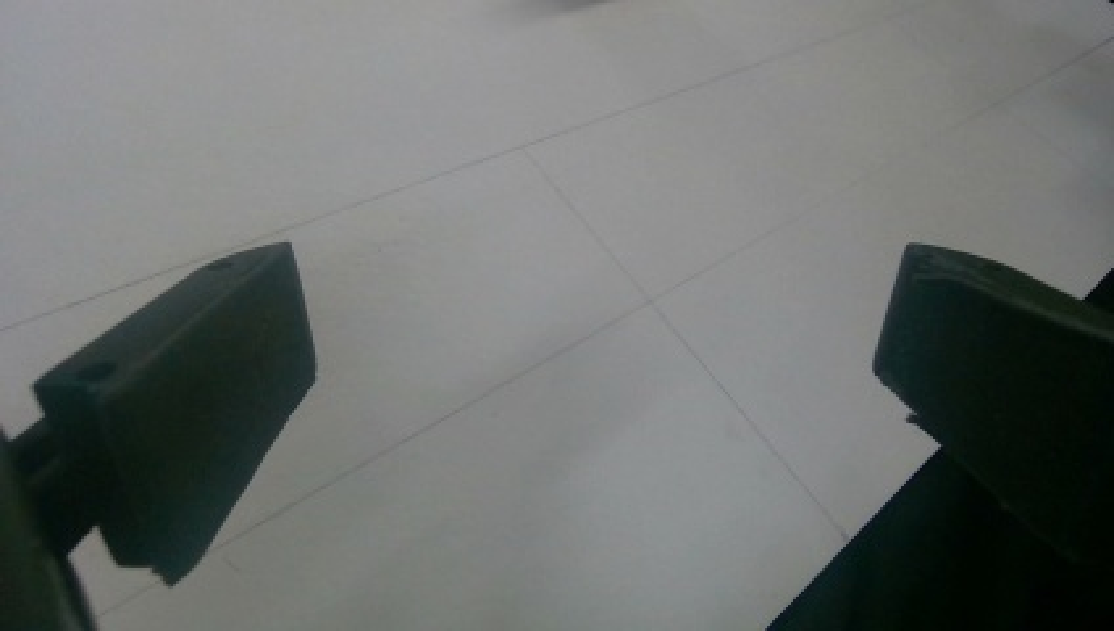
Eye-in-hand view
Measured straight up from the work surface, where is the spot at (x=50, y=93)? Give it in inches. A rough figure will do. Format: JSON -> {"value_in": 0}
